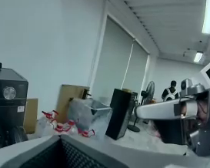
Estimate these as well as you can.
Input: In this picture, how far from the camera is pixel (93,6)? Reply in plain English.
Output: It's roughly 6.1 feet from the lens.
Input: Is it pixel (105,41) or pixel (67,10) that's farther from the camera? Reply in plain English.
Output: Pixel (105,41) is deeper.
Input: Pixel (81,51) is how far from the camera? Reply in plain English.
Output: Looks like 6.0 feet.
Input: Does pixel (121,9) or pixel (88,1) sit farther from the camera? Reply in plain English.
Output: Pixel (121,9) sits farther back.
